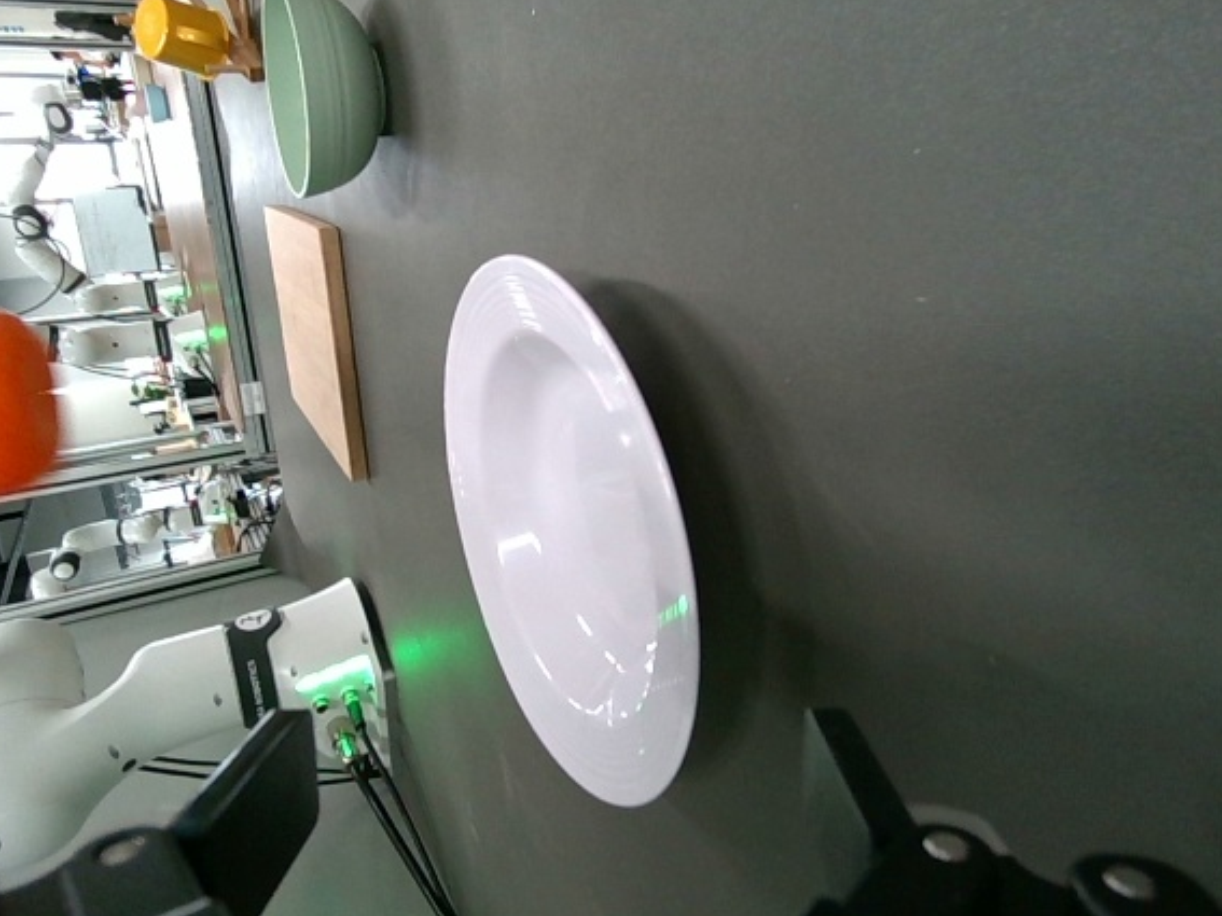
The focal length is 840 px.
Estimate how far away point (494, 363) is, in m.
0.365
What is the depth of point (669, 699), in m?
0.273
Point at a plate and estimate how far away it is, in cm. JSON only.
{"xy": [565, 503], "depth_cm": 37.4}
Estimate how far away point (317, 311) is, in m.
0.782
